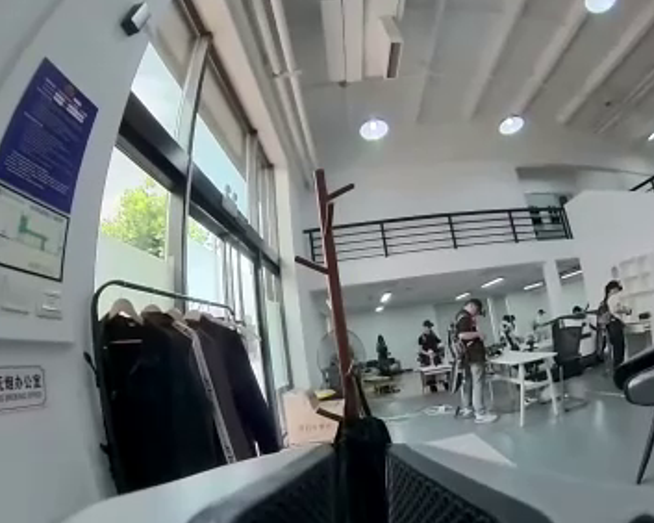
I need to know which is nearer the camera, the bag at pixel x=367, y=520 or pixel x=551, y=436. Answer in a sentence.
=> The bag at pixel x=367, y=520 sits closer.
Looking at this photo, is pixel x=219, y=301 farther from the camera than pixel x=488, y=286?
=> nope
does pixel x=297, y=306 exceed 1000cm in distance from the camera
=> nope
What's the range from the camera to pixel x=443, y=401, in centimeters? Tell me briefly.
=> Maybe 380cm.
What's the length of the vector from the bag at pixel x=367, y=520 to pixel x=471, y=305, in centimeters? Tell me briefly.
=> Looks like 321cm.
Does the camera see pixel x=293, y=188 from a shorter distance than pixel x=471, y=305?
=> nope
